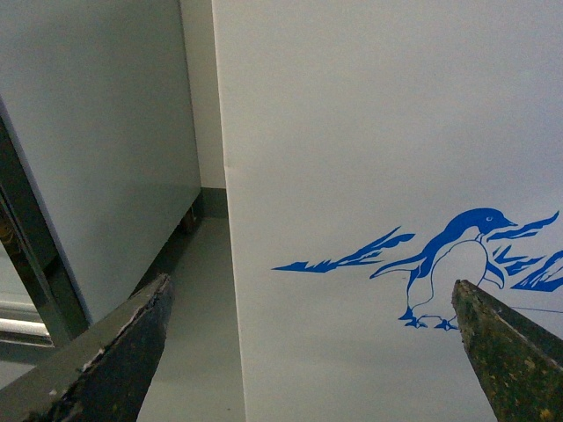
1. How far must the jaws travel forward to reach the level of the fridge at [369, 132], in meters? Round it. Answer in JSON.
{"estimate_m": 0.16}
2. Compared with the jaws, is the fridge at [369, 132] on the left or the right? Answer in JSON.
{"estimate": "right"}
